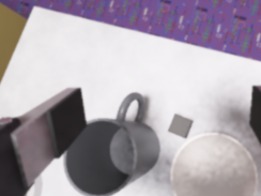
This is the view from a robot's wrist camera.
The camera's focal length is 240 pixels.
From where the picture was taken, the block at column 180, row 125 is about 31 cm away.
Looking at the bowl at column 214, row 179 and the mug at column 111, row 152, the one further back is the mug.
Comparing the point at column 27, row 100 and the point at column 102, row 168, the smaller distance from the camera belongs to the point at column 102, row 168.
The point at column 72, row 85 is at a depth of 40 cm.
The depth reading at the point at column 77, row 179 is 26 cm.
